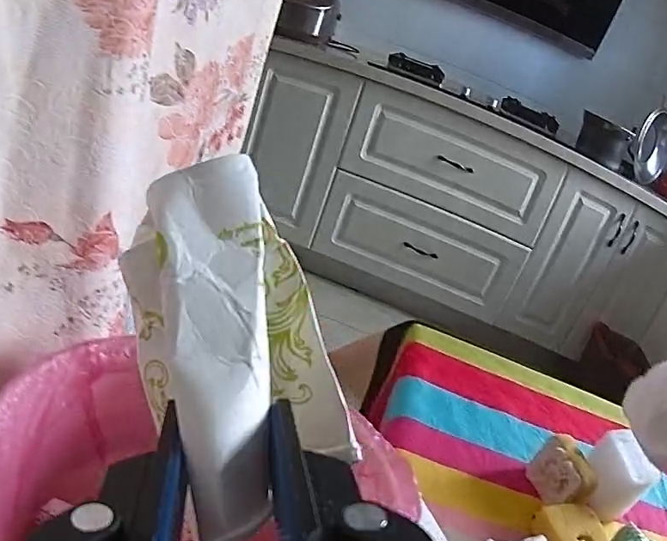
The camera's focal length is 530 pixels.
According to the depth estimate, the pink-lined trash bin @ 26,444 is 27 cm from the camera.
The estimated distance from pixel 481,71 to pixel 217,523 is 227 cm.
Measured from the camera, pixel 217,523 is 10 cm away.
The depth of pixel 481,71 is 208 cm.
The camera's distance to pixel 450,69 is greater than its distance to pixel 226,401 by 199 cm.
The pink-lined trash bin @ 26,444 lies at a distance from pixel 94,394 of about 6 cm.
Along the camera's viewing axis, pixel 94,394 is 32 cm out.
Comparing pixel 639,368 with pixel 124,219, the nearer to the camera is pixel 124,219.
